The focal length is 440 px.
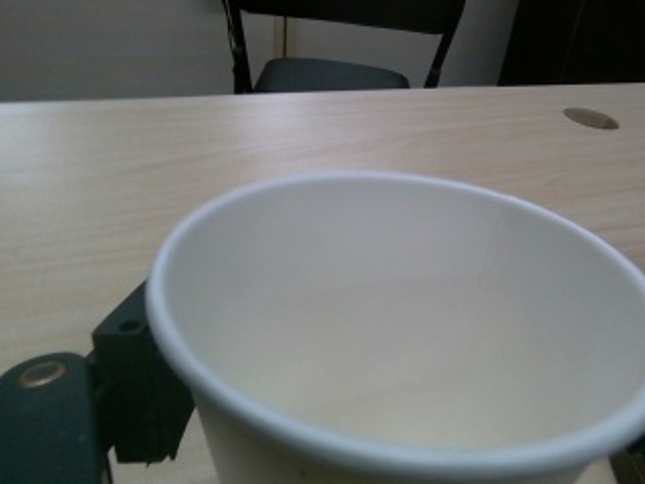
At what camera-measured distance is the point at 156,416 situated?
7.2cm

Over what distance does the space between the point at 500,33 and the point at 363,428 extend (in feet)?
5.943

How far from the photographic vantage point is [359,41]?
4.757 feet

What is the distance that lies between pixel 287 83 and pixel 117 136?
2.724ft

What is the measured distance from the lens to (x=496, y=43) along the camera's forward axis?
1.606 metres

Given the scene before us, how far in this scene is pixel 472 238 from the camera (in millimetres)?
92

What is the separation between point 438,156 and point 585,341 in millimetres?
252

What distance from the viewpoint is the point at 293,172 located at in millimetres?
272

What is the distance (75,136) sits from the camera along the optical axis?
0.287 metres

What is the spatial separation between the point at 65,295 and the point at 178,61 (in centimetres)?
126.9

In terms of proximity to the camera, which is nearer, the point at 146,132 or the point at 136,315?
the point at 136,315

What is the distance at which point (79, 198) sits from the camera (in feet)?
0.768

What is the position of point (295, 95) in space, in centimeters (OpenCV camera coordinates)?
(-2.3, -12.5, 37.5)

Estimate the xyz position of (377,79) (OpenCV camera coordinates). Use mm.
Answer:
(145, -422, 1131)

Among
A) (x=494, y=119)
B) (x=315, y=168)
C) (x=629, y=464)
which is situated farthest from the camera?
(x=494, y=119)

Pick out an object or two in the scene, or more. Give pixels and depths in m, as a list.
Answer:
- cup (416, 333): 0.098 m

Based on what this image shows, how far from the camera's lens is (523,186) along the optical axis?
0.931 ft

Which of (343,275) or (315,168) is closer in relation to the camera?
(343,275)
